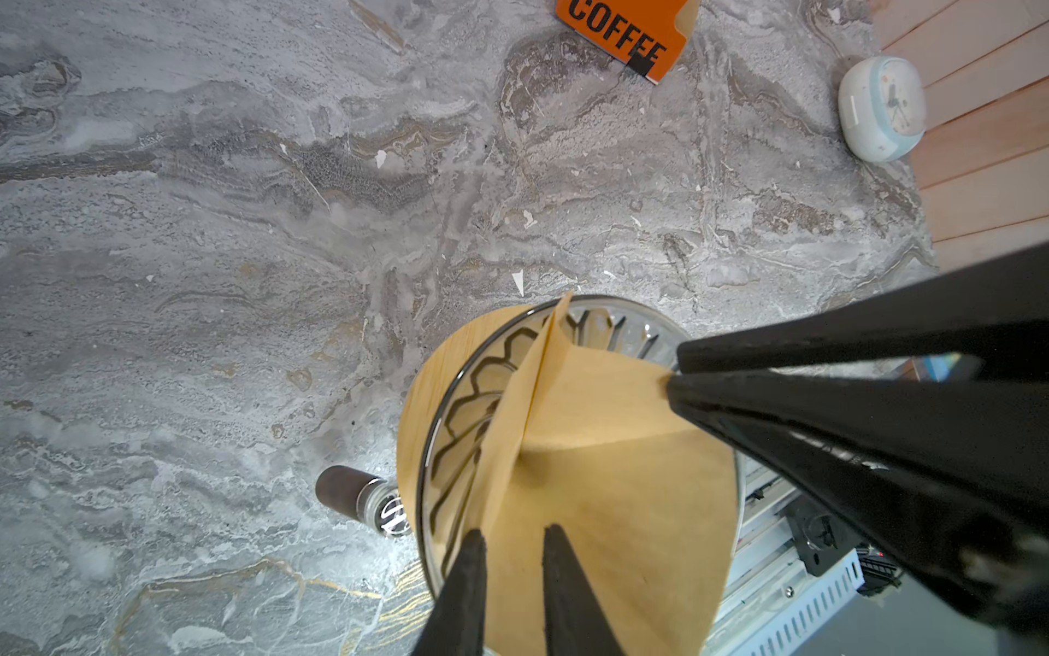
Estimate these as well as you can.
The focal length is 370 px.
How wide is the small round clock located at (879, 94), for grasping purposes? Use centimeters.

~9.3 centimeters.

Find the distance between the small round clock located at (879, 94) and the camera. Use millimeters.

~394 millimeters.

